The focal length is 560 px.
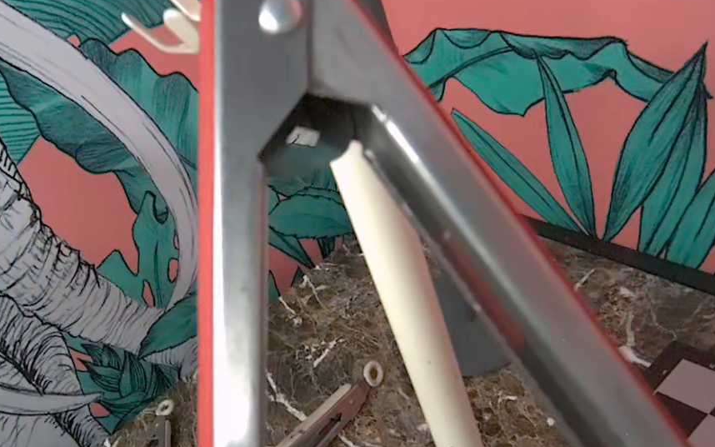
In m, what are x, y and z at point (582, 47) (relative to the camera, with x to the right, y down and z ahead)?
(0.184, -0.139, 0.562)

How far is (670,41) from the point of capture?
51.0 cm

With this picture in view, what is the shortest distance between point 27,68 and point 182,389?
0.384 metres

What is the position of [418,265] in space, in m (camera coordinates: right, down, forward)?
(0.019, 0.014, 0.203)

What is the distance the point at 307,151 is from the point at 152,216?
0.600 meters

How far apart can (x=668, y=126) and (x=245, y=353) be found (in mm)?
544

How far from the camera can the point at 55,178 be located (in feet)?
1.842

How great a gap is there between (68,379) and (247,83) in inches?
26.57

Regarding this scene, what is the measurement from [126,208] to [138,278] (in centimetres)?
8.7

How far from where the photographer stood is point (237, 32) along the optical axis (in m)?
0.083

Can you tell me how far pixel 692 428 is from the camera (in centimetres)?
43.4

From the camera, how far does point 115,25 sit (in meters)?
0.569

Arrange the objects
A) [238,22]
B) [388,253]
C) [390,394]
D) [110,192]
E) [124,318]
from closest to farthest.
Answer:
[238,22], [388,253], [390,394], [110,192], [124,318]

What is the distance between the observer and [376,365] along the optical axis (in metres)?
0.584

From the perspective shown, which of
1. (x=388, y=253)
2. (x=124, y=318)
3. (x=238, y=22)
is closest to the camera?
(x=238, y=22)

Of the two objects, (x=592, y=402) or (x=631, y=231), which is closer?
(x=592, y=402)

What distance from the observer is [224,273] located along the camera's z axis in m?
0.079

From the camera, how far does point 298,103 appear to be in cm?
8.5

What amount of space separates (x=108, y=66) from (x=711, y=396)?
58.6cm

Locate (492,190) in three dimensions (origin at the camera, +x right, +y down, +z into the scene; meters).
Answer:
(0.018, -0.004, 0.086)

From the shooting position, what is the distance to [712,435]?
1.402 ft

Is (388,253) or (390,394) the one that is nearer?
(388,253)

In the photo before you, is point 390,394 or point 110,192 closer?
point 390,394
